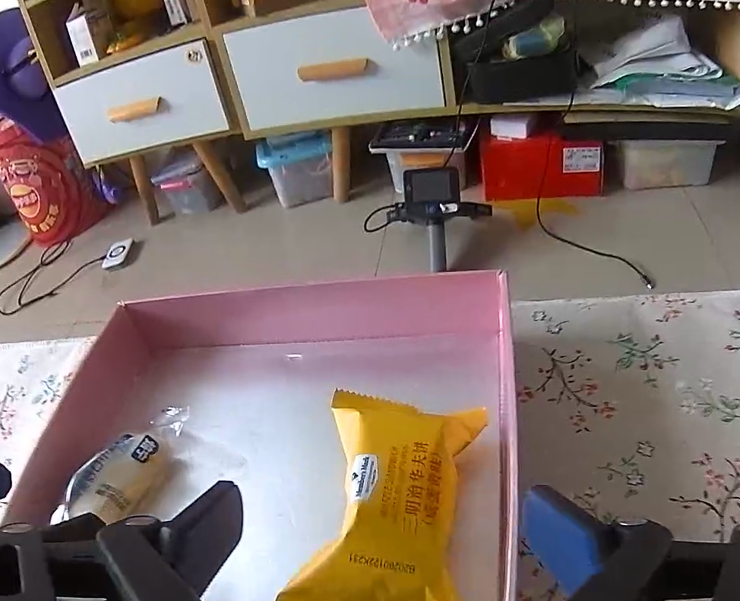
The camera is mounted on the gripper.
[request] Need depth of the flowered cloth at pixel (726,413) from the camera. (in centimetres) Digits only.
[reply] 25.4
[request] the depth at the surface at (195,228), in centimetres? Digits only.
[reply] 117.3
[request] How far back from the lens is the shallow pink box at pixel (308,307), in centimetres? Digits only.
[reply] 33.3
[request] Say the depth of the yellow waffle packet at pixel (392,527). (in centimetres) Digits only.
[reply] 19.6
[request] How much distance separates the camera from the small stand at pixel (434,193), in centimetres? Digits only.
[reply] 85.4
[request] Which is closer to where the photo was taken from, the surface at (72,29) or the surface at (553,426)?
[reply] surface at (553,426)
